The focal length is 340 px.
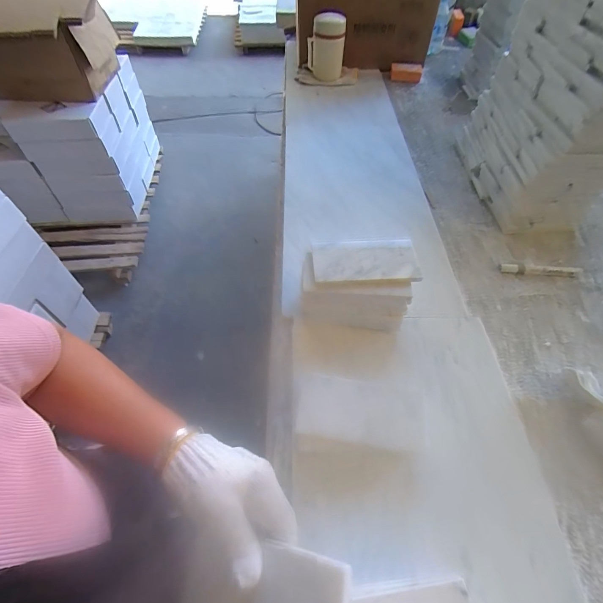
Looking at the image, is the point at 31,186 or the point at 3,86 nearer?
the point at 3,86

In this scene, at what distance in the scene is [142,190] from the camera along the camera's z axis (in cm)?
146.6

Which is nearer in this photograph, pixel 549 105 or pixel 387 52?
pixel 549 105

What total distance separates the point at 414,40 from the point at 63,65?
3.437 feet

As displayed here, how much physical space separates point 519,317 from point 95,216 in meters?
1.557

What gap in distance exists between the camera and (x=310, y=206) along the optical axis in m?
0.696

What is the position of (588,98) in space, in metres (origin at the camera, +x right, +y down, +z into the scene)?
(0.430, -0.304, 0.504)

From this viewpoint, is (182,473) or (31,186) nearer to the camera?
(182,473)

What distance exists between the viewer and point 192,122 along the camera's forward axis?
1.869 metres

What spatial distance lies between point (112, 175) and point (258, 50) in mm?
1123

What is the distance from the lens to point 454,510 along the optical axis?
0.385m

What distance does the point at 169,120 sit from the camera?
1.816 m

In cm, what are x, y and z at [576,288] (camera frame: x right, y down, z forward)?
(48.2, -2.3, 58.9)

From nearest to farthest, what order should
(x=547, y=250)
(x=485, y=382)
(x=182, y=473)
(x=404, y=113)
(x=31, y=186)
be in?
(x=182, y=473) → (x=485, y=382) → (x=547, y=250) → (x=404, y=113) → (x=31, y=186)

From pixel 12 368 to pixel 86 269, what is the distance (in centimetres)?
131.4

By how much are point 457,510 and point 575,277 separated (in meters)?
0.471

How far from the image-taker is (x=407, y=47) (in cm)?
106.4

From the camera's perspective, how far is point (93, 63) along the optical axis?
1006mm

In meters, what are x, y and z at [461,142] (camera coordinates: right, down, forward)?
(0.388, -0.387, 0.817)

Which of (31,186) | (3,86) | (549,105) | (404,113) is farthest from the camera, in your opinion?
(31,186)

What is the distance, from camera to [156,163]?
158.9 cm

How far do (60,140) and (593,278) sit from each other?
151.7 cm

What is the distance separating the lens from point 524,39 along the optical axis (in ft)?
2.015
